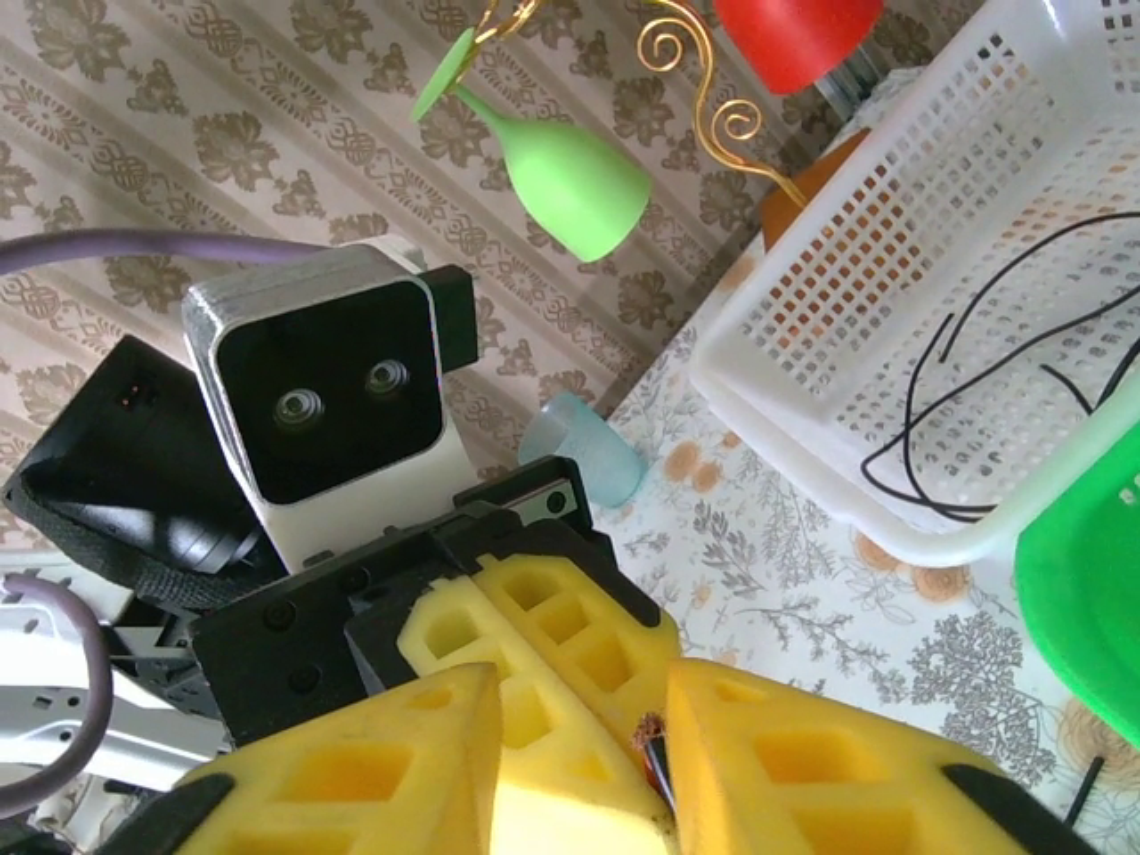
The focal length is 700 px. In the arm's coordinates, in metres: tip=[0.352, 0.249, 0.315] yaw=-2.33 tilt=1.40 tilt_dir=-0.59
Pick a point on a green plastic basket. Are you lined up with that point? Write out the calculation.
Green plastic basket: at (1078, 553)
Where the gripper would land, going straight down: below the image
Offset right in the image ≈ 0.054 m
Offset up in the image ≈ 0.116 m
Image right, in the arm's axes = (cos(yaw), sin(yaw)) = (cos(-2.33), sin(-2.33)) = (-0.688, -0.725)
Image up, in the arm's axes = (-sin(yaw), cos(yaw)) = (0.725, -0.688)
Move = offset right × image right + offset up × image up = 0.054 × (-0.688, -0.725) + 0.116 × (0.725, -0.688) = (0.047, -0.119) m
Target = tip + move = (0.352, 0.249) + (0.047, -0.119) = (0.399, 0.130) m
Length of the move = √(0.047² + (-0.119)²) = 0.128 m
Lined up (within 0.02 m)? 0.128 ≥ 0.02, so no
